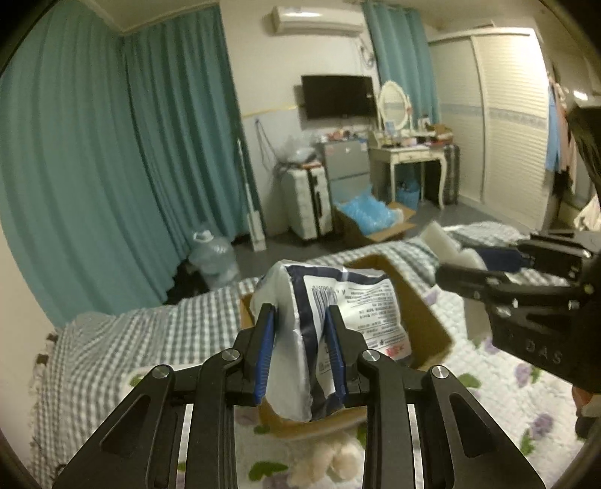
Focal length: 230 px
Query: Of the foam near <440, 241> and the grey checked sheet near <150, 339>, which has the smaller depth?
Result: the foam
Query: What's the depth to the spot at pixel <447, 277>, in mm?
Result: 132 mm
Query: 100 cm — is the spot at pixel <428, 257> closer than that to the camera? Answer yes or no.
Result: yes
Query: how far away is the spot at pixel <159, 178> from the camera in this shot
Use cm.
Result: 157.2 cm
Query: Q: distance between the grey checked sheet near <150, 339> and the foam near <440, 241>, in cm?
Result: 46.6 cm
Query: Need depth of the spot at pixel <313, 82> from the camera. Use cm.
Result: 156.1 cm
